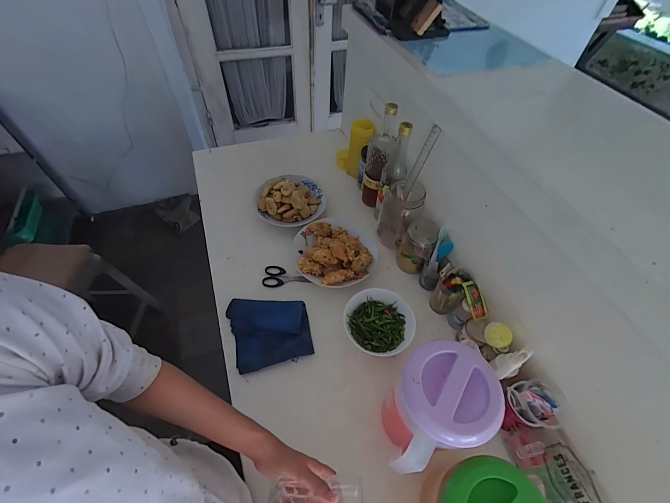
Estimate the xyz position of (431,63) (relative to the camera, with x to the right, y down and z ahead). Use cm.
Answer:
(25.2, -49.2, 82.1)

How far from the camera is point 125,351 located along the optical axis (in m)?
0.311

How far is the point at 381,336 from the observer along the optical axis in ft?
2.085

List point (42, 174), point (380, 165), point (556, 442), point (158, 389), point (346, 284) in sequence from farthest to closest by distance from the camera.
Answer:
point (42, 174) > point (380, 165) > point (346, 284) > point (556, 442) > point (158, 389)

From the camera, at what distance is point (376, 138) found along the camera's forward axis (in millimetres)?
762

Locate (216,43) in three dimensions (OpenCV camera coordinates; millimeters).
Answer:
(-561, -980, 1480)

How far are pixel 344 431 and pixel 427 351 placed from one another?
281 millimetres

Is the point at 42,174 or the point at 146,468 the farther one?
the point at 42,174

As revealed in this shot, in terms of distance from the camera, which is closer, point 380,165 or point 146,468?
point 146,468

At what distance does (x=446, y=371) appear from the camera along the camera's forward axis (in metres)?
0.407

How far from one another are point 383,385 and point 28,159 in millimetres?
1809

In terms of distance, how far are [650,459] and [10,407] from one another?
817 millimetres

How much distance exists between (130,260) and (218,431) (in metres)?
1.546

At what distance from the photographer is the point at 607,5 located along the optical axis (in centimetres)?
185.9

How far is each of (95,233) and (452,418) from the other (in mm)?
1916

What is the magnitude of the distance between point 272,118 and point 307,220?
1.223 meters

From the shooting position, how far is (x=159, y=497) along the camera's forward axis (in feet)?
0.771

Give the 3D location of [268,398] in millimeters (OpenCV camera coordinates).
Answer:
(-126, 281, 595)

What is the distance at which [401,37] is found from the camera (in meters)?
0.712

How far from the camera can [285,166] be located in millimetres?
1085

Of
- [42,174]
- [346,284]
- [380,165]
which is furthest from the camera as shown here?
[42,174]

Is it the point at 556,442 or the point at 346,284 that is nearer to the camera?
the point at 556,442

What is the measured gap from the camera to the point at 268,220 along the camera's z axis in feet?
2.661
